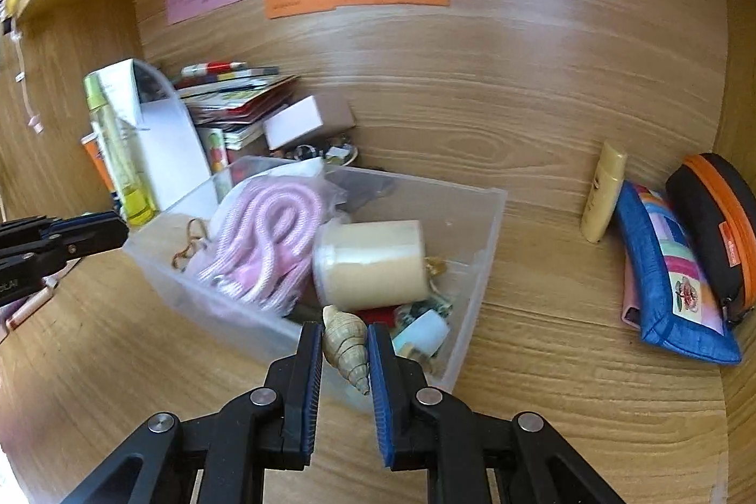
1. What's the cream jar's width? Give it in inches. Number only.
2.6
2. In this image, which is closer: the worktop or the spiral seashell?
spiral seashell
